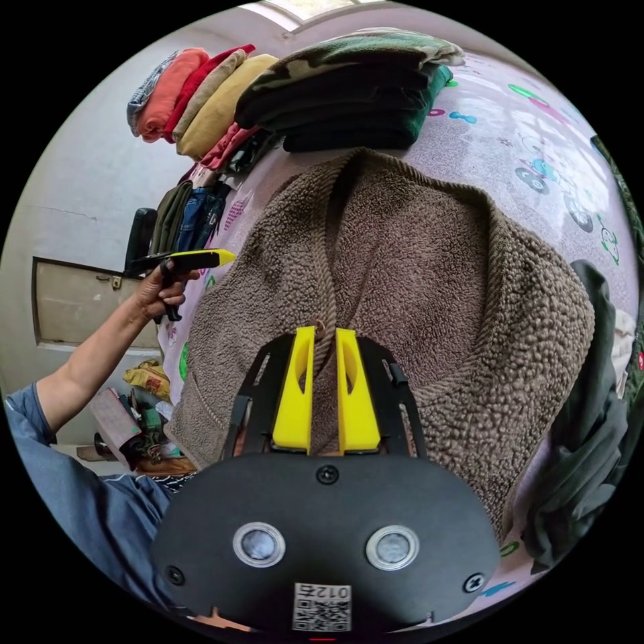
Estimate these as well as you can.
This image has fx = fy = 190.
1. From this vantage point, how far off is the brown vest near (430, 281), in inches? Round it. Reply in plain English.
From the lens, the brown vest near (430, 281) is about 6 inches away.
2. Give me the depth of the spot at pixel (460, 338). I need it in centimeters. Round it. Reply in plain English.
The depth of the spot at pixel (460, 338) is 15 centimeters.
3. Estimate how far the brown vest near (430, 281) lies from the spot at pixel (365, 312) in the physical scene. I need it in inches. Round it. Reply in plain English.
The segment joining the spot at pixel (365, 312) and the brown vest near (430, 281) has a length of 3 inches.
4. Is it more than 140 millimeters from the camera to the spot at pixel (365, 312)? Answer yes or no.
yes
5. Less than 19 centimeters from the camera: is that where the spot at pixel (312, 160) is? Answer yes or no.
no
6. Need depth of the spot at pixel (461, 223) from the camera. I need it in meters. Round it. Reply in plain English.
The spot at pixel (461, 223) sits 0.14 meters from the camera.
